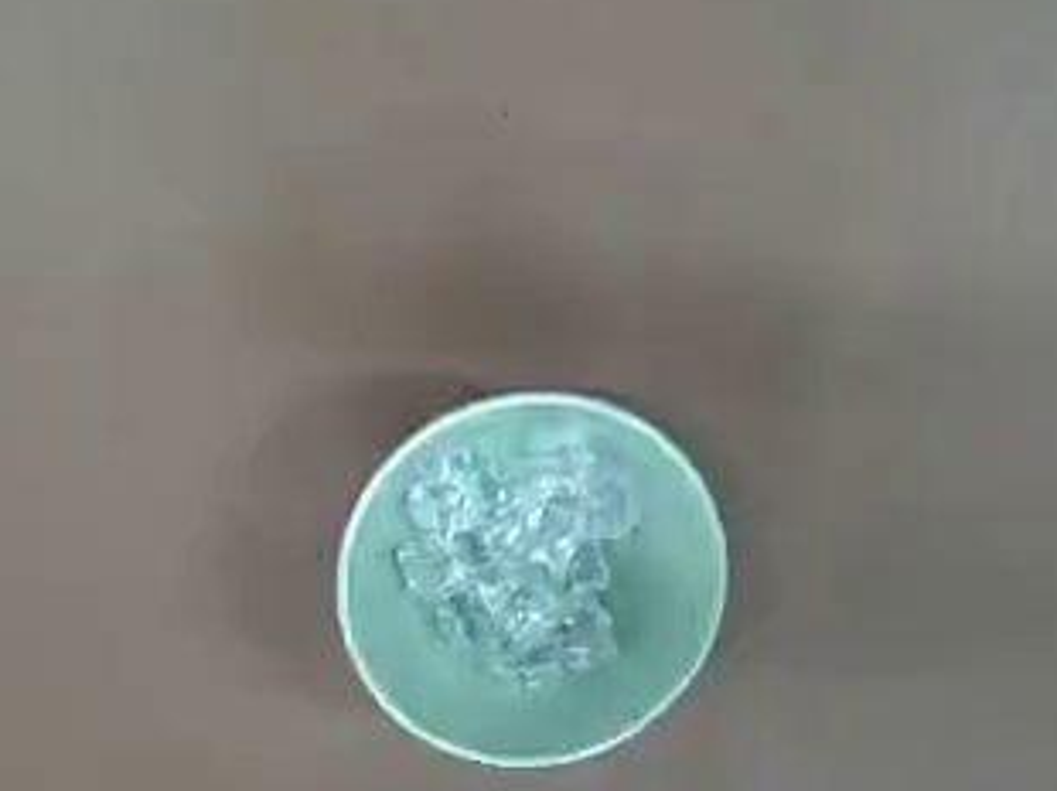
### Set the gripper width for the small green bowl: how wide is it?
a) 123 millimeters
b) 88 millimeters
a)

